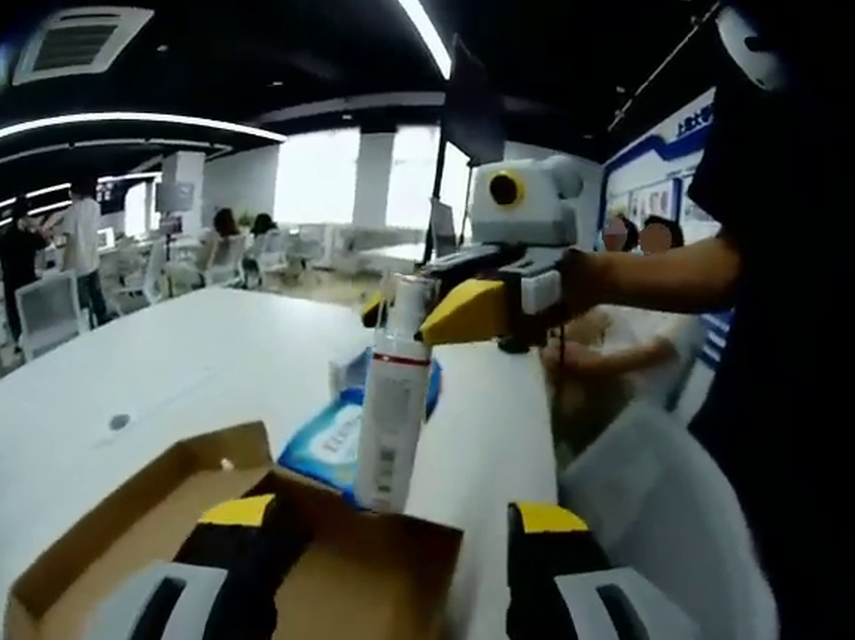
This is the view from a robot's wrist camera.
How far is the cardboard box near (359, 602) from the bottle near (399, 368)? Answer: Approx. 8.3 inches
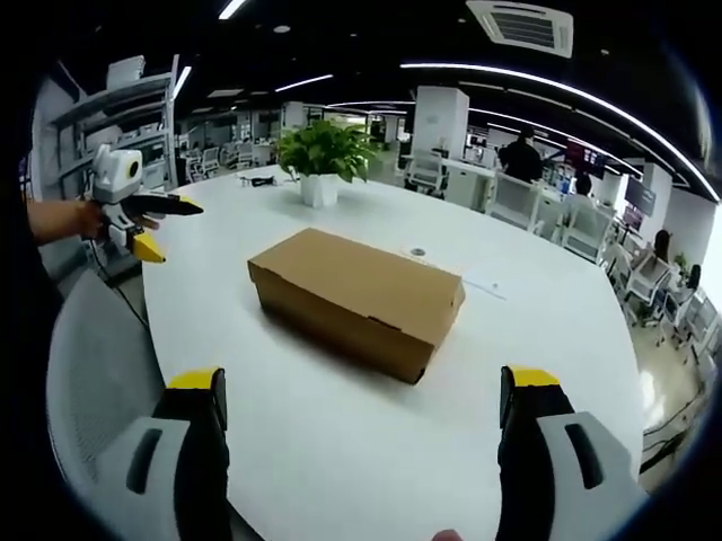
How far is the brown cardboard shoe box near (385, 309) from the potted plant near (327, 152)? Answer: Approx. 25.5 inches
